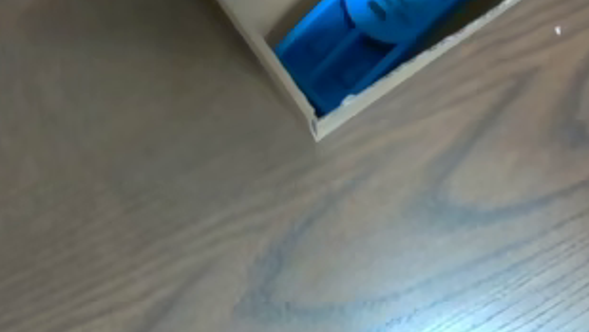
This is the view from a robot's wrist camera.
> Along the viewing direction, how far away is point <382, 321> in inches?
The camera is 13.9 inches from point <382, 321>.
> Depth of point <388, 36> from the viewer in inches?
13.1 inches, roughly.
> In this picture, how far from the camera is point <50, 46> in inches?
14.8 inches from the camera.
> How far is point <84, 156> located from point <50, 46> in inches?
Looks like 2.7 inches.
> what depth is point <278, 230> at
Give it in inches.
I'd estimate 14.1 inches.
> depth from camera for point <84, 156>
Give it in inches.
That's 14.6 inches.
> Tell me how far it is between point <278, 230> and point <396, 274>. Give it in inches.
The distance is about 2.8 inches.
